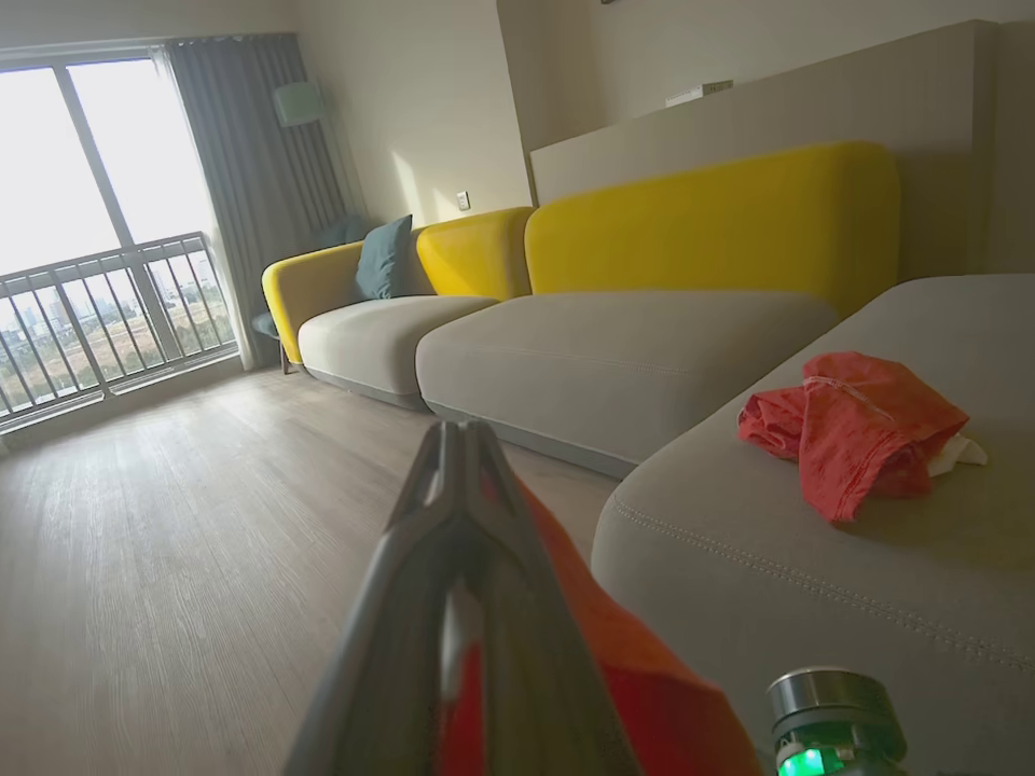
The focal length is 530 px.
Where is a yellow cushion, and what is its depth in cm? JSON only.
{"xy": [778, 222], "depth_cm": 124.7}
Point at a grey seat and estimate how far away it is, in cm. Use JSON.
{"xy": [941, 596], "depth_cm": 40.1}
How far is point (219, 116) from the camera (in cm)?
300.2
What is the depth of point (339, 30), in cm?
291.2
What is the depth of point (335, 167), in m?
3.40
